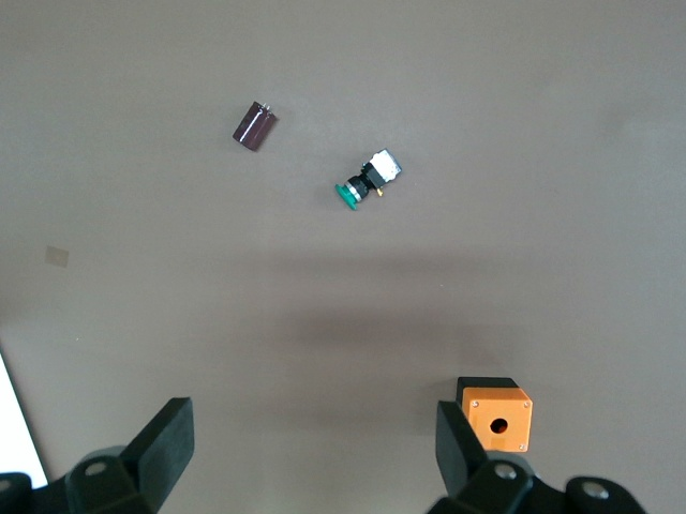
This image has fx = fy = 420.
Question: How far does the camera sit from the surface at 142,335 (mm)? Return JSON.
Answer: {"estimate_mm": 564}

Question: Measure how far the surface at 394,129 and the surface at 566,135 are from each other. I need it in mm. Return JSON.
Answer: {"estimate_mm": 213}

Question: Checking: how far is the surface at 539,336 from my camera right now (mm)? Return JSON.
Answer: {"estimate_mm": 557}

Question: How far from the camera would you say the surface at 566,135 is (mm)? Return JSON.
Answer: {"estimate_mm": 509}

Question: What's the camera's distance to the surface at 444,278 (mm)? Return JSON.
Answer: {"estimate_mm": 544}

